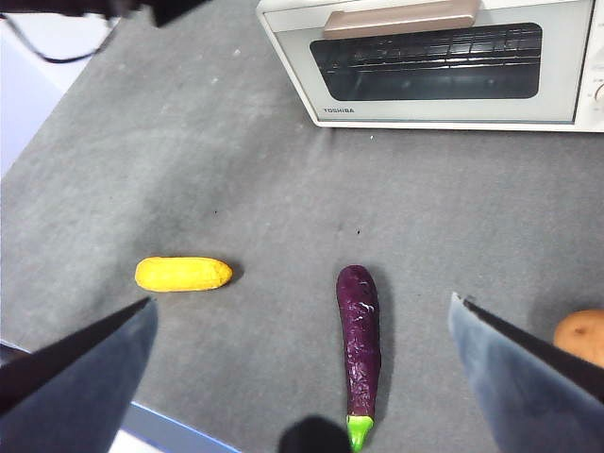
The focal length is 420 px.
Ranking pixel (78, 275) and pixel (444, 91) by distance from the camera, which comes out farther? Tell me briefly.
Looks like pixel (78, 275).
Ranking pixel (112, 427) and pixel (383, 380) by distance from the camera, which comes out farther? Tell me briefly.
Looks like pixel (383, 380).
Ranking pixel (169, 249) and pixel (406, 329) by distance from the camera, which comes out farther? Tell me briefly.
Looks like pixel (169, 249).
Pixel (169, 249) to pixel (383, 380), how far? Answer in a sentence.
It's about 13.4in.
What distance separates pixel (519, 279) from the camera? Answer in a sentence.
That's 15.8in.
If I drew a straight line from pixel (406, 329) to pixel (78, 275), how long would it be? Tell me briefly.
approx 19.0in
